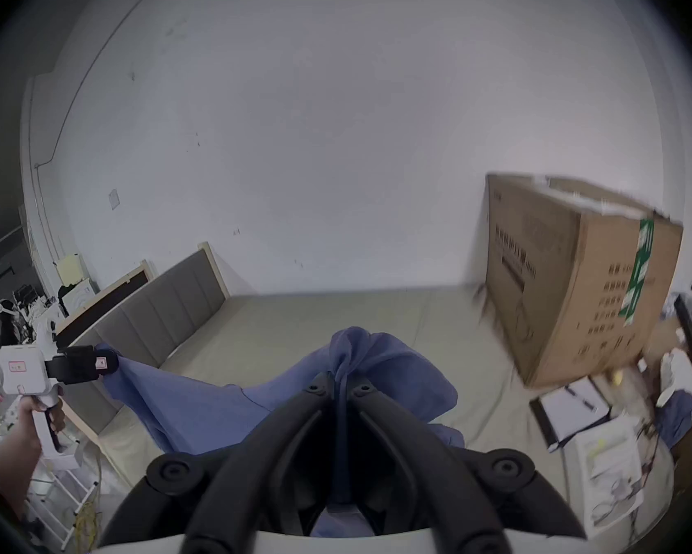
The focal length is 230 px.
Is it the spot at pixel x=156, y=279 or the spot at pixel x=306, y=89 that's closer to the camera?
=> the spot at pixel x=306, y=89
In this image, which is closer: the spot at pixel x=294, y=192 or the spot at pixel x=426, y=124?
=> the spot at pixel x=426, y=124
How far apart, point to point, are the spot at pixel x=480, y=343 and the spot at pixel x=306, y=89? Round it.
=> around 119cm
Let me know the depth of the spot at pixel x=241, y=96. Round it.
=> around 81cm
